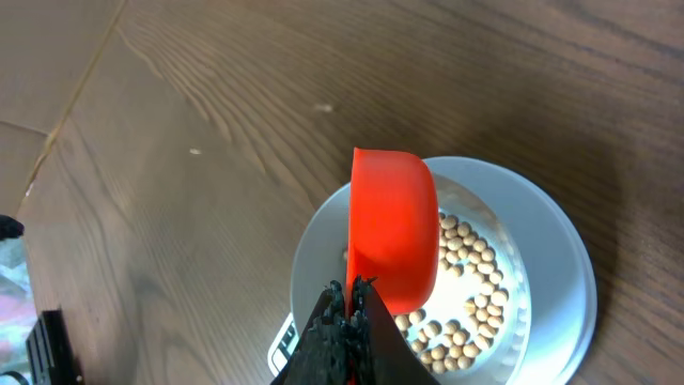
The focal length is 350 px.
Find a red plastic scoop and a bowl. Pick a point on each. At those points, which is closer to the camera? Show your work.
Red plastic scoop: at (392, 206), depth ≈ 11.2 cm
Bowl: at (319, 267), depth ≈ 20.5 cm
Comparison: 11.2 < 20.5
Closer to the camera: red plastic scoop
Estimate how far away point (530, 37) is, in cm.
23.7
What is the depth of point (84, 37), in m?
0.658
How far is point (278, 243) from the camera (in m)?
0.318
